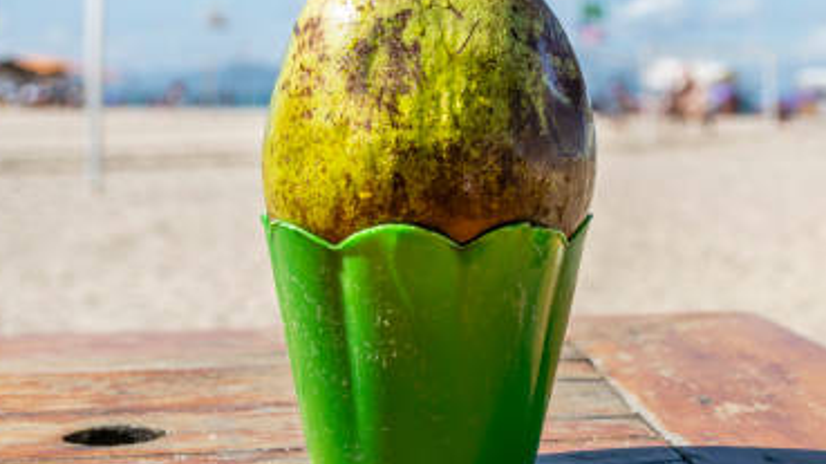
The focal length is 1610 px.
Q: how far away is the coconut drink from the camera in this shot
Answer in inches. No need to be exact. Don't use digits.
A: Thirty inches
